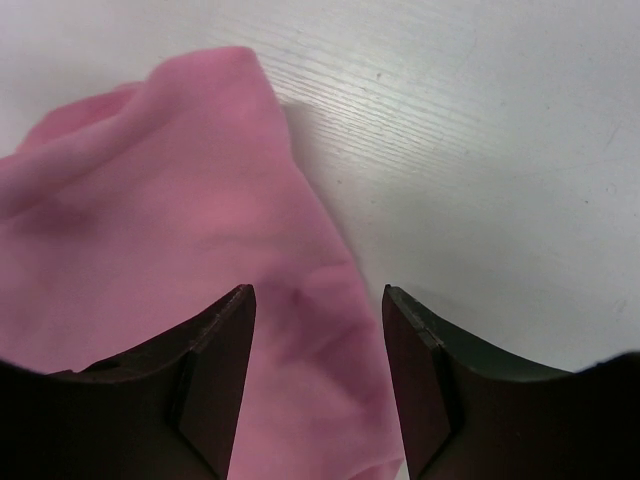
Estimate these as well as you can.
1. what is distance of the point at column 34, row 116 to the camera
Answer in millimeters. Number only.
206
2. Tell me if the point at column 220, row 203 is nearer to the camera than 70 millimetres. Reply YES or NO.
NO.
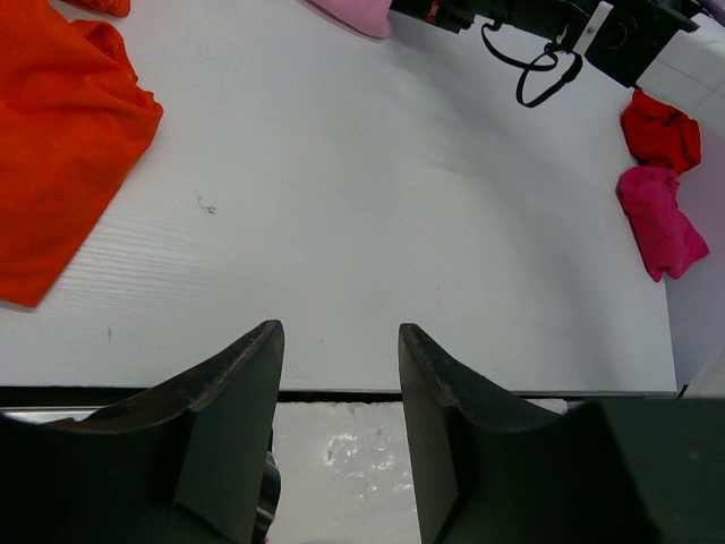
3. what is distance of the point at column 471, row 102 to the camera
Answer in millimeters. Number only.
556
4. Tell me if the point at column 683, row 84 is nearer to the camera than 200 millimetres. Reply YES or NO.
NO.
